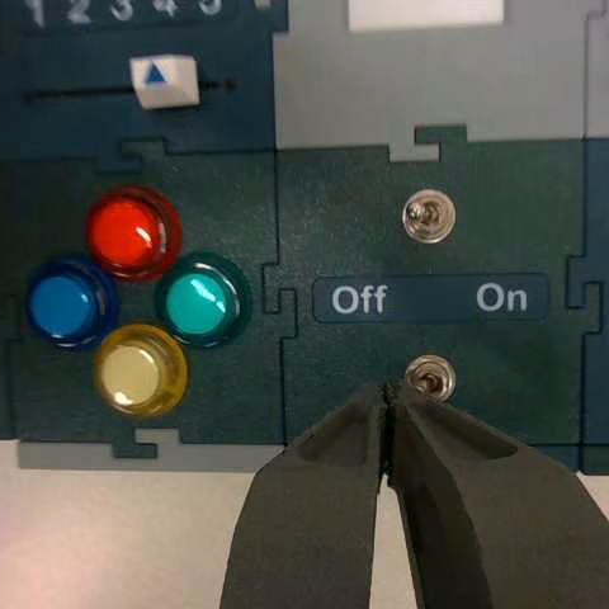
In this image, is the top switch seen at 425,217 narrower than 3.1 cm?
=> Yes.
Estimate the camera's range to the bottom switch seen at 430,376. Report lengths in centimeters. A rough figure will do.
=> 18
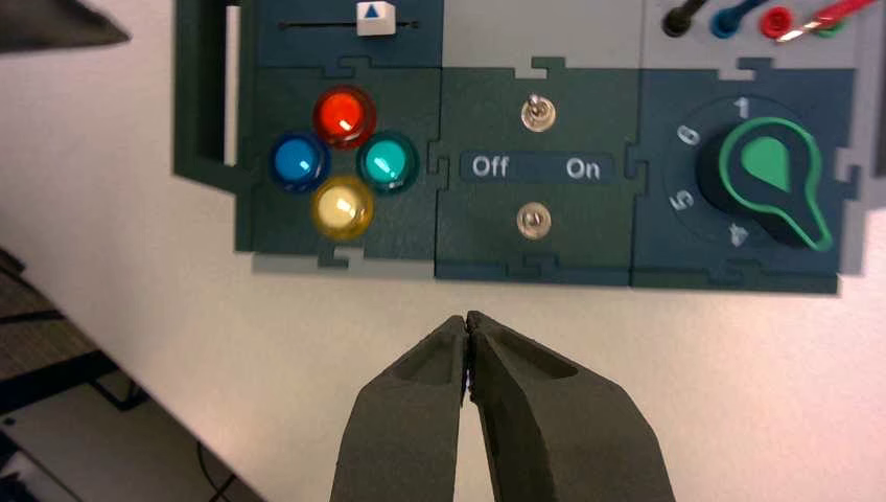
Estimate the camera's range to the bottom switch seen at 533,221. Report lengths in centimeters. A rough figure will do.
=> 22
